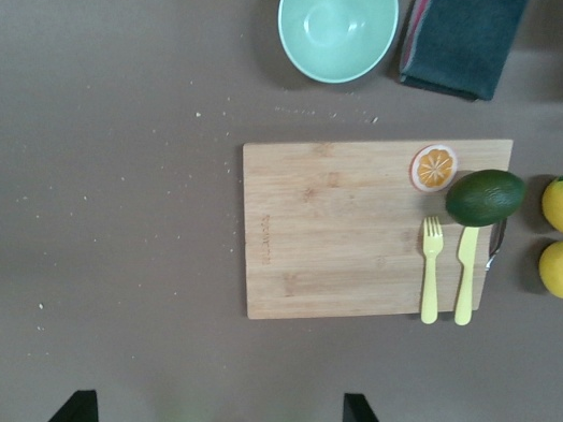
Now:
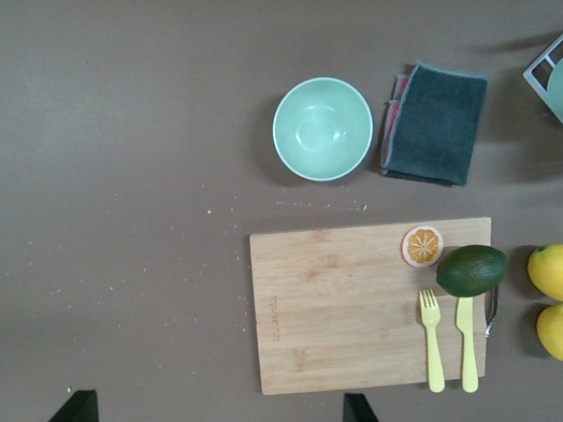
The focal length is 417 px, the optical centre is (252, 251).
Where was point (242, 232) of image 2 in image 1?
[234, 141]
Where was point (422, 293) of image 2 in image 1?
[427, 220]
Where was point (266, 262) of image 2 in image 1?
[260, 177]
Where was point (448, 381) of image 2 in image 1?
[441, 313]
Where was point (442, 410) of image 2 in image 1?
[430, 341]
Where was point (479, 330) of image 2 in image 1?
[480, 262]
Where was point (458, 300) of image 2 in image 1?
[463, 229]
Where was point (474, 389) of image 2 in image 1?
[466, 322]
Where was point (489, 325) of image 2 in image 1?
[491, 258]
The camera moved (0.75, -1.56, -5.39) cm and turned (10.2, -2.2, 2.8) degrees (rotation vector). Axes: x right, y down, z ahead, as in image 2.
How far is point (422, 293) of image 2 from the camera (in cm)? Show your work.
In image 1: (427, 220)
Lens distortion: small
Without the rotation = (427, 220) rotated by (-10.2, 2.2, -2.8) degrees = (446, 285)
Shift in x = 446 − 422 = 24 px
Pixels from centre = 446 − 252 = 194 px
Depth = (focal length × move right − pixels from centre × move ahead) / shift = (417 × 0.75 − 194 × (-5.39)) / 24 = (312.75 − (-1045.66)) / 24 = 1358.41 / 24 = 56.6 cm
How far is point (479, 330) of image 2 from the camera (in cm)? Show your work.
In image 1: (480, 262)
Lens distortion: small
Without the rotation = (480, 262) rotated by (-10.2, 2.2, -2.8) degrees = (508, 326)
Shift in x = 508 − 479 = 29 px
Pixels from centre = 508 − 252 = 256 px
Depth = (focal length × move right − pixels from centre × move ahead) / shift = (417 × 0.75 − 256 × (-5.39)) / 29 = (312.75 − (-1379.84)) / 29 = 1692.59 / 29 = 58.4 cm
